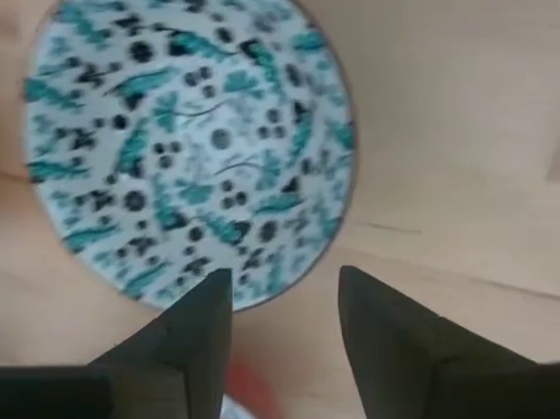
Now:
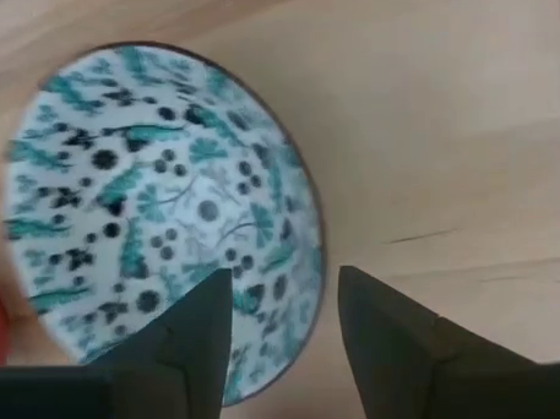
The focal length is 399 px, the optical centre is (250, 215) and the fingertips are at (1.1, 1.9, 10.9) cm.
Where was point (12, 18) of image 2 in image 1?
out of view
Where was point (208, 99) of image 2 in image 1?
[277, 44]
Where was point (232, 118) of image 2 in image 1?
[290, 71]
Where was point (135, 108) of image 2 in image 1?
[196, 17]
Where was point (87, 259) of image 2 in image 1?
[89, 142]
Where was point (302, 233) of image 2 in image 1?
[313, 197]
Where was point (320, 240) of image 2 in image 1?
[340, 214]
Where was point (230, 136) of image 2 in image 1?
[275, 83]
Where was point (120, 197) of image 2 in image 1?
[140, 94]
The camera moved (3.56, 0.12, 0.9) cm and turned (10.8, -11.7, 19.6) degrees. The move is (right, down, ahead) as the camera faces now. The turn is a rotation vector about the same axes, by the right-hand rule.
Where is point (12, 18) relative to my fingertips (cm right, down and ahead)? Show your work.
Match in image 1: out of view, so can't triangulate
Estimated depth ≈ 19.2 cm
Right of the camera ≈ -11.6 cm
Down from the camera ≈ -9.6 cm
Offset = (right, down, depth) - fingertips = (-11.6, -9.6, 19.2) - (1.1, 1.9, 10.9) = (-12.7, -11.5, 8.3) cm
Between the fingers? no
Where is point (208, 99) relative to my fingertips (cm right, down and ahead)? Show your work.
Match in image 1: (277, 44)
Lens distortion: small
Corrected for the turn = (277, 44) rotated by (-10.8, 11.7, -19.6) degrees = (310, 111)
Shift in x = 310 - 208 = 102 px
Pixels from centre = 310 - 250 = 60 px
Depth = (focal length · move right - pixels from centre · move ahead) / shift = (399 · 3.56 - 60 · 0.9) / 102 = (1420.44 - 54) / 102 = 1366.44 / 102 = 13.4 cm
Right of the camera = (x - centre x) · depth / focal length = (208 - 250) · 13.4 / 399 = -1.4 cm
Down from the camera = (y - centre y) · depth / focal length = (99 - 215) · 13.4 / 399 = -3.9 cm
Offset = (right, down, depth) - fingertips = (-1.4, -3.9, 13.4) - (1.1, 1.9, 10.9) = (-2.5, -5.8, 2.5) cm
Between the fingers? no
